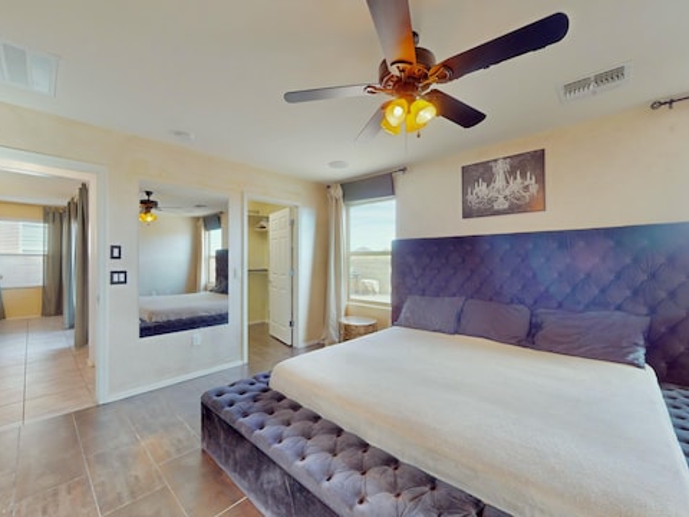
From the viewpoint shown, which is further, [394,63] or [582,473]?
[394,63]

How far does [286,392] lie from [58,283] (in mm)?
6918

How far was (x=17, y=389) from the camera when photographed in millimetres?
2741

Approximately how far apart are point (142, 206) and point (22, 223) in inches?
204

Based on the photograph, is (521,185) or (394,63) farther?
(521,185)

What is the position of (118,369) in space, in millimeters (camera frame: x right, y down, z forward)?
(-2112, 1033, 2700)

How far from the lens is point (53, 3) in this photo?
133cm

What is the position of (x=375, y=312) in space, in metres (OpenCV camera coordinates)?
(0.39, 0.74, 4.26)

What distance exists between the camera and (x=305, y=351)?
429 centimetres

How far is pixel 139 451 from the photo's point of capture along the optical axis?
198 cm

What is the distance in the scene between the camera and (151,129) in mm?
2663

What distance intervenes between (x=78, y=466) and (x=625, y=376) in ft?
11.1

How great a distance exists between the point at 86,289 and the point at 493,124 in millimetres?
5118

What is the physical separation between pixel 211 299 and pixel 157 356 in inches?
33.1

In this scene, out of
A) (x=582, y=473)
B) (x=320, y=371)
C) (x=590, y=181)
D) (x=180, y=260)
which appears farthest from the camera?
(x=180, y=260)

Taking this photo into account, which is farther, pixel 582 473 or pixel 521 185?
pixel 521 185

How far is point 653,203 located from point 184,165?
4.11 m

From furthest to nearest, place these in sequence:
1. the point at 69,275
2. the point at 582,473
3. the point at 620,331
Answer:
the point at 69,275 → the point at 620,331 → the point at 582,473

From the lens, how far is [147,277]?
2982mm

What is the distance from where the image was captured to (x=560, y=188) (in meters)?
2.90

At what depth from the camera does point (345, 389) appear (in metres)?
1.65

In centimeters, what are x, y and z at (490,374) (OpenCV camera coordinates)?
(86, 70, 194)

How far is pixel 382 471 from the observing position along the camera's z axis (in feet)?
4.14
